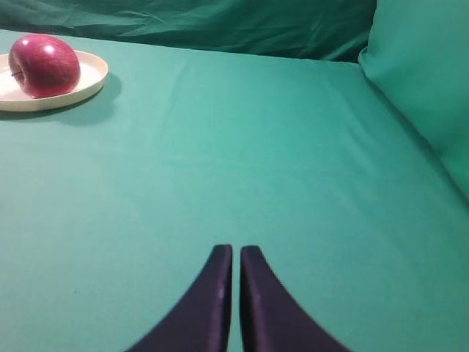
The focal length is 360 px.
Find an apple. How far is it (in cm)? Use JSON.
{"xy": [42, 62], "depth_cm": 41.6}
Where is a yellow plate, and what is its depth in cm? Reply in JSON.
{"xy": [95, 69], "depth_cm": 50.6}
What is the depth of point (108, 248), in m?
0.273
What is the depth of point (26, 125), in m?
0.399
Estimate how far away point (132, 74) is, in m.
0.530
